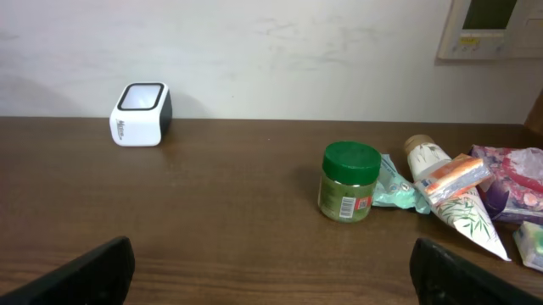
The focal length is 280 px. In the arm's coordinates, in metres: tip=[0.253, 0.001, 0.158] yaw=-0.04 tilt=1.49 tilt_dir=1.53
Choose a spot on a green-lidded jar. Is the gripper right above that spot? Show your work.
Green-lidded jar: at (351, 162)
Spot straight below the gripper: below the image
Offset right in the image ≈ 0.092 m
Offset up in the image ≈ 0.203 m
Image right, in the arm's axes = (cos(yaw), sin(yaw)) = (cos(-0.04), sin(-0.04)) = (0.999, -0.040)
Image up, in the arm's axes = (-sin(yaw), cos(yaw)) = (0.040, 0.999)
Move = offset right · image right + offset up · image up = 0.092 · (0.999, -0.040) + 0.203 · (0.040, 0.999) = (0.100, 0.199) m
Goal = tip + move = (0.253, 0.001) + (0.100, 0.199) = (0.353, 0.200) m
Length of the move = √(0.100² + 0.199²) = 0.223 m
Lined up (within 0.02 m)? 0.223 ≥ 0.02, so no
